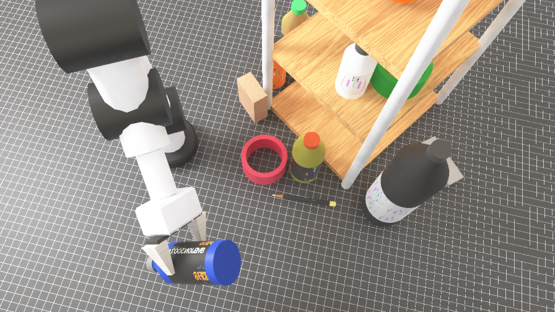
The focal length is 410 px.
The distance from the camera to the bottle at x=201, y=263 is 58 cm.
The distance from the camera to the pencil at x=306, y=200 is 85 cm.
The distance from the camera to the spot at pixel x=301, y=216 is 85 cm.
